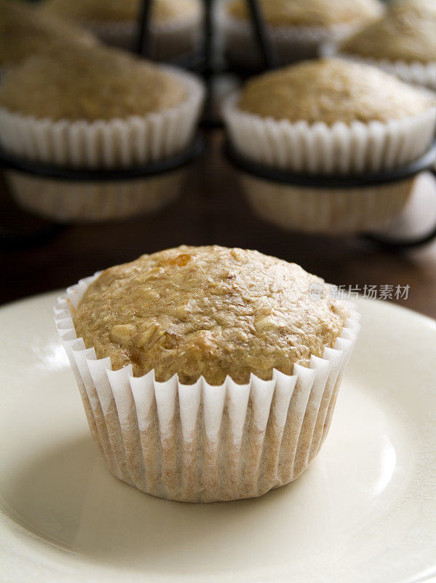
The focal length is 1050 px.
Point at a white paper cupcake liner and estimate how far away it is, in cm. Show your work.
Location: (205, 420)
Edges: (85, 409), (327, 429)
Apparent span = sqrt((327 - 85)**2 + (429 - 409)**2) = 243 px
Actual span ~ 5.7 cm
Depth = focal length * actual span / apparent span = 1050 * 5.7 / 243 = 24.6 cm
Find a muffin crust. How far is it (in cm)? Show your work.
Location: (207, 315)
Edges: (76, 313), (346, 315)
Apparent span = sqrt((346 - 76)**2 + (315 - 313)**2) = 270 px
Actual span ~ 6.3 cm
Depth = focal length * actual span / apparent span = 1050 * 6.3 / 270 = 24.5 cm
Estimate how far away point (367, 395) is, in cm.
27.9
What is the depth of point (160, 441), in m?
0.245
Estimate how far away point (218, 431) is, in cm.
23.9
